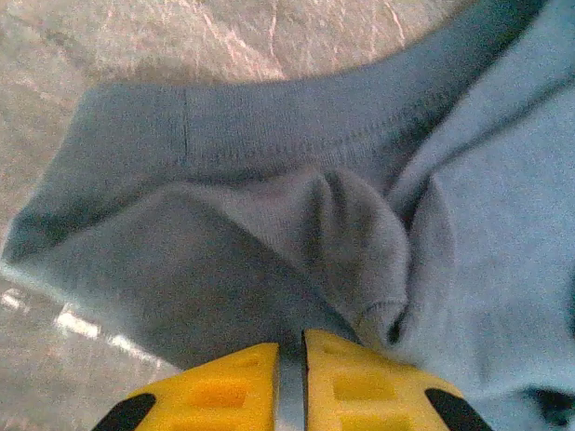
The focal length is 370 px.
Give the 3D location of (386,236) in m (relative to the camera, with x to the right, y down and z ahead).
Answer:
(0.023, 0.005, 0.086)

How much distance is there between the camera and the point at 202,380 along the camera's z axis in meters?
0.069

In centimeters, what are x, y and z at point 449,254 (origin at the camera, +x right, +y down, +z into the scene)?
(4.1, 1.0, 9.3)

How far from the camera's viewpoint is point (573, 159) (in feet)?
0.357

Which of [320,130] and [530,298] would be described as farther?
[530,298]

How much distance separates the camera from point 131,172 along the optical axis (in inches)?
3.28

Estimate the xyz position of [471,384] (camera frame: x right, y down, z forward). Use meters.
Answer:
(0.056, 0.051, 0.110)

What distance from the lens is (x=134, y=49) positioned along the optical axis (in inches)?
3.29

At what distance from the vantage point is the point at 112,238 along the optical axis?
3.16 inches

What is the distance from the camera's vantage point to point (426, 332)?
0.264 feet

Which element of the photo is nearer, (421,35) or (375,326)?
(375,326)

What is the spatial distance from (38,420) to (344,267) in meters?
0.094

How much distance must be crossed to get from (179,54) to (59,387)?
94 millimetres

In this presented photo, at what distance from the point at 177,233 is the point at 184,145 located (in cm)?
2.1

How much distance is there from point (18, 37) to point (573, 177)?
0.493 ft

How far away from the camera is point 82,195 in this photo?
8.0cm

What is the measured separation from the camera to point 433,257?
0.091m

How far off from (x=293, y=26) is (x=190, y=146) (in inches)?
1.59

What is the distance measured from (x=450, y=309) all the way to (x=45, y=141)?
117 mm

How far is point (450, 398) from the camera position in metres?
0.061
